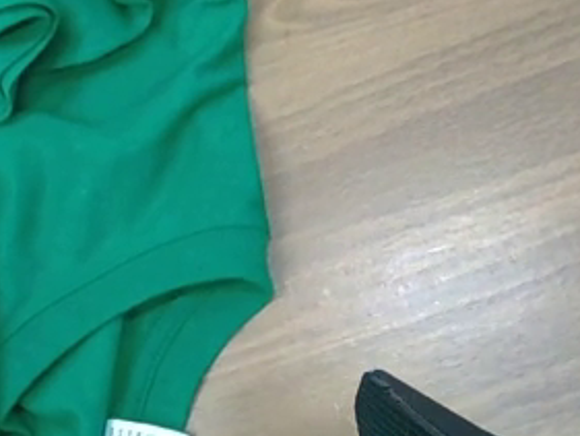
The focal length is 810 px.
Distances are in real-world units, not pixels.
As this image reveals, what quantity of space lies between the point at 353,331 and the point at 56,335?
0.11 metres

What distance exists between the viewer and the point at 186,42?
310 mm

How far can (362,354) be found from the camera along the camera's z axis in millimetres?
290

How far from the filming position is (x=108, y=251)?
0.966 feet

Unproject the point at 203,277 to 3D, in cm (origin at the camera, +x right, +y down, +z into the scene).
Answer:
(-3.1, 2.1, 28.8)

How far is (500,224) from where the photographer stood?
0.972 feet

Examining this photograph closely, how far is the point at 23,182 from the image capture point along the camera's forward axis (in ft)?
0.97

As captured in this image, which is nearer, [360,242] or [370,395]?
[370,395]

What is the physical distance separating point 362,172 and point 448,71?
4.7cm

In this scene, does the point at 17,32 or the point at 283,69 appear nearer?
the point at 17,32

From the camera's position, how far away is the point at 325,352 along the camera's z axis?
0.955 feet

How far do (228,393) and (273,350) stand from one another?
0.02m

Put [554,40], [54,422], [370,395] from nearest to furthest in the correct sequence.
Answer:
[370,395]
[54,422]
[554,40]

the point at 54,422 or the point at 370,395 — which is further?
the point at 54,422

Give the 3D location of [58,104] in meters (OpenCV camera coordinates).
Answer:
(-0.089, -0.044, 0.308)

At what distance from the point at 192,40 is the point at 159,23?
0.59 inches

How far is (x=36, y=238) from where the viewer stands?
0.29 meters

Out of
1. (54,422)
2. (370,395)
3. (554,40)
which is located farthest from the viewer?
(554,40)

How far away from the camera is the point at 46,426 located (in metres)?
0.28

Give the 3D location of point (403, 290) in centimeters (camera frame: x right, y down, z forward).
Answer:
(3.9, 2.6, 29.4)

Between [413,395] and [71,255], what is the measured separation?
190 millimetres

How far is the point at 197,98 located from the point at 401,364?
0.396 feet

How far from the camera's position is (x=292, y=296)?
0.30 m
